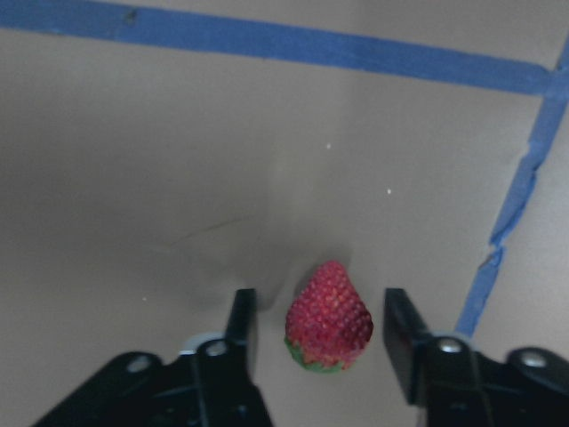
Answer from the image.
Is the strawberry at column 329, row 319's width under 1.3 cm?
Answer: No
